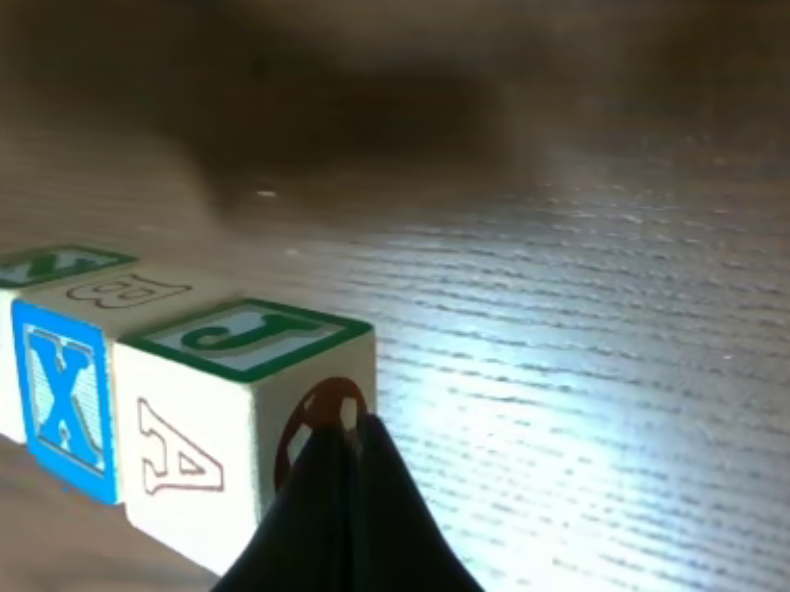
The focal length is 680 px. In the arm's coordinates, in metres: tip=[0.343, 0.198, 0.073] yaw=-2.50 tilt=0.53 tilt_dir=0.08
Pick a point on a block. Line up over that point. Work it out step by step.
Block: at (190, 449)
Spot straight below the gripper: (476, 322)
Gap right in the picture: about -0.018 m
Gap up in the picture: about 0.003 m
Picture right, in the arm's axes = (cos(yaw), sin(yaw)) = (cos(-2.50), sin(-2.50)) = (-0.801, -0.598)
Picture up, in the arm's axes = (-sin(yaw), cos(yaw)) = (0.598, -0.801)
Move = gap right * picture right + gap up * picture up = -0.018 * (-0.801, -0.598) + 0.003 * (0.598, -0.801) = (0.016, 0.008) m
New position = tip + move = (0.343, 0.198) + (0.016, 0.008) = (0.359, 0.206) m
Length of the move = sqrt(0.016^2 + 0.008^2) = 0.018 m
Already lined up (within 0.02 m)? 0.018 < 0.02, so yes
